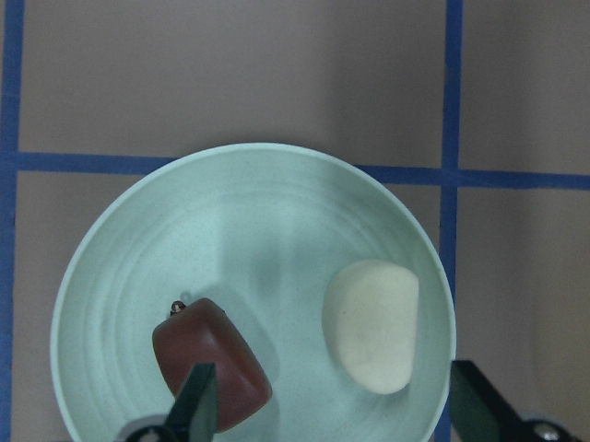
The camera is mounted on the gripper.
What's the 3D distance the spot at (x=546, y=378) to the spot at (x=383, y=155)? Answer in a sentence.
The spot at (x=546, y=378) and the spot at (x=383, y=155) are 0.163m apart.

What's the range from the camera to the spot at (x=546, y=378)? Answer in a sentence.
In this image, the depth of the spot at (x=546, y=378) is roughly 0.251m.

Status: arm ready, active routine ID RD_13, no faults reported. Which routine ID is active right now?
Routine RD_13.

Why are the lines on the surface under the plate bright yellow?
The lines on the surface are actually blue, not yellow.

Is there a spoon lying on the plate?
No, there is no spoon on the plate.

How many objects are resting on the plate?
Two objects.

